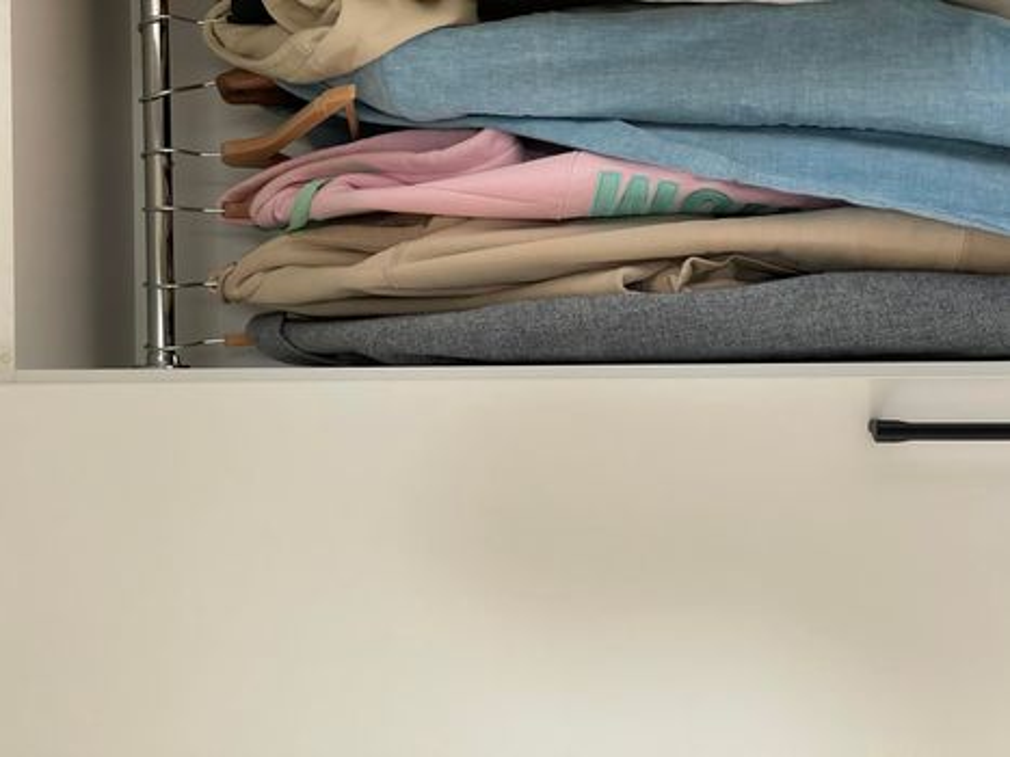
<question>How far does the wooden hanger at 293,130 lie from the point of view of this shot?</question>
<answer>About 1.812 meters.</answer>
